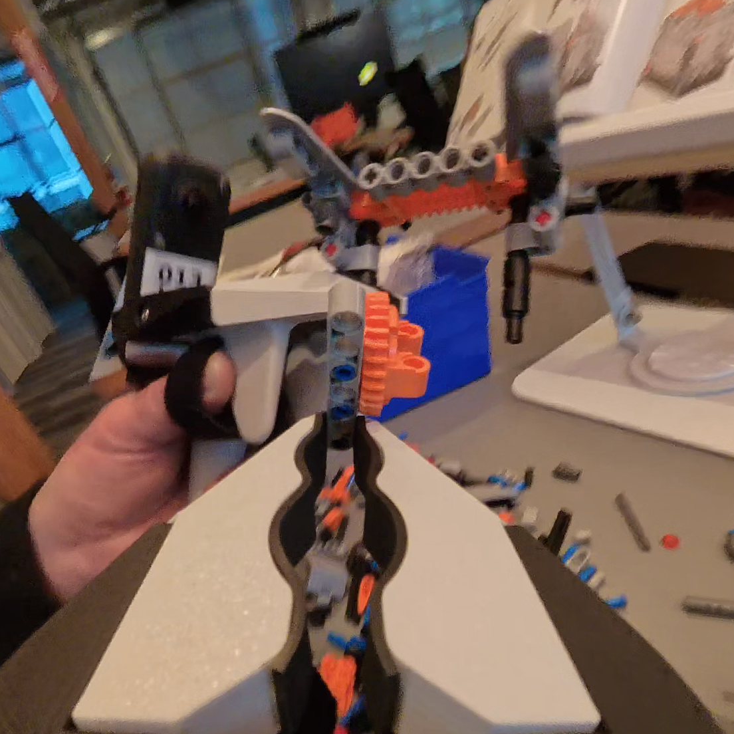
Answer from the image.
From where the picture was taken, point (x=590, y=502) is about 31.7 cm away.
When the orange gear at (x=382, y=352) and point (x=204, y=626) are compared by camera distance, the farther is the orange gear at (x=382, y=352).
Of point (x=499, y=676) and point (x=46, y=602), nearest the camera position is point (x=499, y=676).
